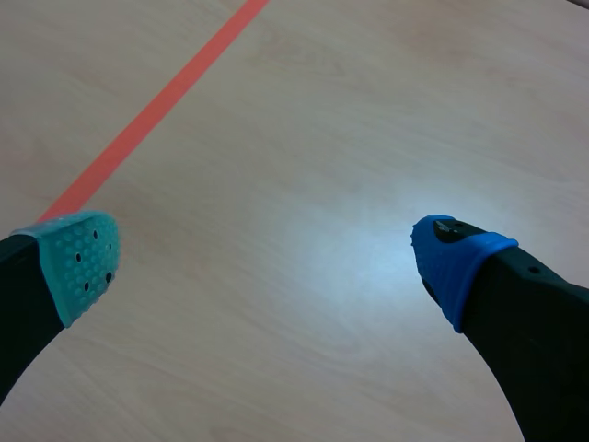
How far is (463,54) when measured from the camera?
0.411 metres

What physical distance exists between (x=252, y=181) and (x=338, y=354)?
6.22 inches

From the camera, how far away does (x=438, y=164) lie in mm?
347

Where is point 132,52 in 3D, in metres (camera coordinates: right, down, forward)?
(-0.167, -0.167, 0.356)

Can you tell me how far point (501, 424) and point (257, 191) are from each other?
0.261 meters

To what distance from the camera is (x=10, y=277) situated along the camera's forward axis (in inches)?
2.87

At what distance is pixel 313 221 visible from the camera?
0.308 m

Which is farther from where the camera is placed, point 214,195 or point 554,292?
point 214,195

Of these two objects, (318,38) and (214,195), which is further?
(318,38)

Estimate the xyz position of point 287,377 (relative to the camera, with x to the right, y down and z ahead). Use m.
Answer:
(-0.009, 0.114, 0.258)

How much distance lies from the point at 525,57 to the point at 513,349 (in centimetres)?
46.8

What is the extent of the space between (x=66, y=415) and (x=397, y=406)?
225 millimetres

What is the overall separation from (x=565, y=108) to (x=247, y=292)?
0.402 m

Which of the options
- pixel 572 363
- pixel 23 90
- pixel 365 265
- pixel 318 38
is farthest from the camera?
pixel 318 38

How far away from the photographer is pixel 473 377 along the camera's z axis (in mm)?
273

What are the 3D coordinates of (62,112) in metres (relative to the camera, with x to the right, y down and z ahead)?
(-0.214, -0.096, 0.320)

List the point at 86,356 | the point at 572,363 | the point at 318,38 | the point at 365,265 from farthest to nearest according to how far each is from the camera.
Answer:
the point at 318,38
the point at 365,265
the point at 86,356
the point at 572,363

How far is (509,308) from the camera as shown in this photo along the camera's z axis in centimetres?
7.6

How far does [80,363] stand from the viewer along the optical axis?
0.245 m

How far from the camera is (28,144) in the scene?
0.999ft

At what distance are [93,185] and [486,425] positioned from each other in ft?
1.178

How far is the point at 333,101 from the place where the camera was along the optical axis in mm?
362

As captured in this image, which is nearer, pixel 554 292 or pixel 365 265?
pixel 554 292
